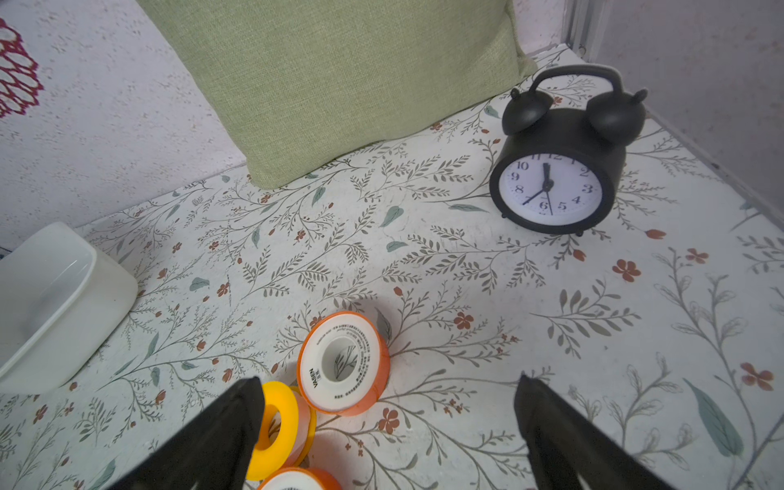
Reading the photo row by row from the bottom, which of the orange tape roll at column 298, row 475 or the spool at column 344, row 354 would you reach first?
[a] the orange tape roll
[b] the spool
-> [a]
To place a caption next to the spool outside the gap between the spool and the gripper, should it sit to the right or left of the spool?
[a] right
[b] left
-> [b]
